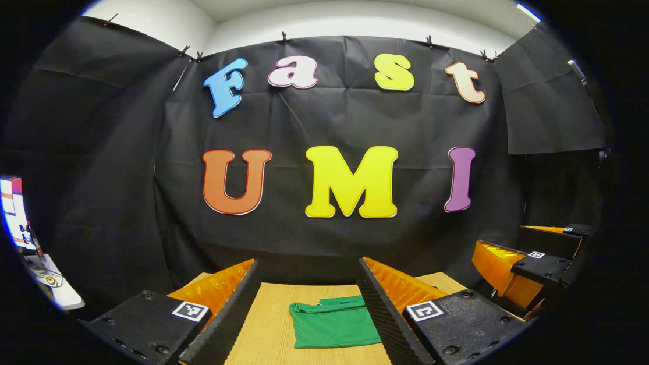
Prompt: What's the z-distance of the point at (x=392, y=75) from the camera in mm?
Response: 657 mm

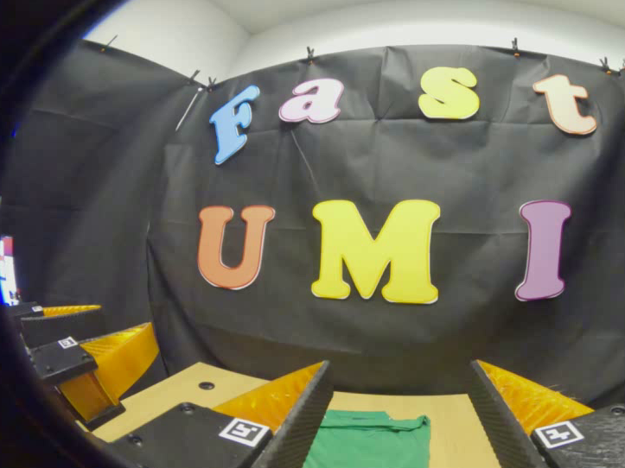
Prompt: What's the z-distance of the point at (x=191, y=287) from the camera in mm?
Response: 944 mm

